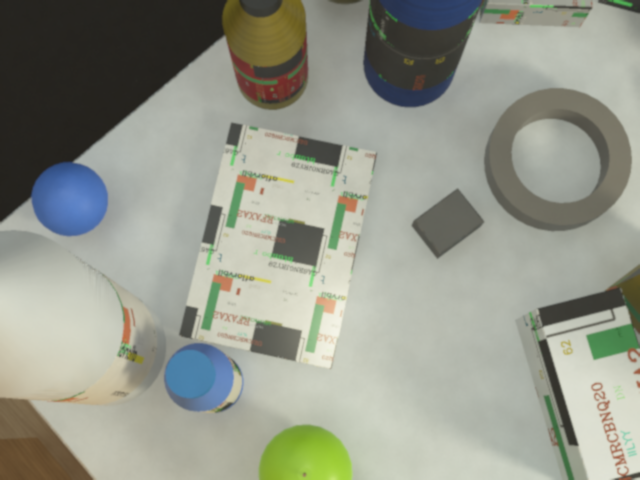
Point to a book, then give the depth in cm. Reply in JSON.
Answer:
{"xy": [279, 245], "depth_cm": 71.1}

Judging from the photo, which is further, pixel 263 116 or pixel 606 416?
pixel 263 116

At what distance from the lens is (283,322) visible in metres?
0.70

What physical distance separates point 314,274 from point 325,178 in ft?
0.25

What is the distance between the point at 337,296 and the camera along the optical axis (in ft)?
2.31

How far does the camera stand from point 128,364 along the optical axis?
59.3 centimetres

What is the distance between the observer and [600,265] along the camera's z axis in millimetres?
719

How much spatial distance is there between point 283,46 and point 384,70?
0.302 feet

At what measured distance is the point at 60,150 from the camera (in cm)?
139.7

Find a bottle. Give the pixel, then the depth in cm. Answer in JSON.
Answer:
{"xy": [203, 379], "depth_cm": 57.4}

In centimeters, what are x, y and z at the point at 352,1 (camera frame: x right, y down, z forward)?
(2.6, -19.0, 73.2)

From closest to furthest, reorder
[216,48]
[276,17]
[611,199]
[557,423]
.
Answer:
[276,17] → [557,423] → [611,199] → [216,48]

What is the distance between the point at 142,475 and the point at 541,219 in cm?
36.0

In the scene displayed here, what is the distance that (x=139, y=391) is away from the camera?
684mm

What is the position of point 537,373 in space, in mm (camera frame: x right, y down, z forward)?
(162, 99, 682)

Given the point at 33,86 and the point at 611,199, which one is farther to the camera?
the point at 33,86

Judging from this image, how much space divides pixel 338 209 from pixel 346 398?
0.479ft

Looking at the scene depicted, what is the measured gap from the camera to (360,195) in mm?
718

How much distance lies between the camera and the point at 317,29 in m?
0.76
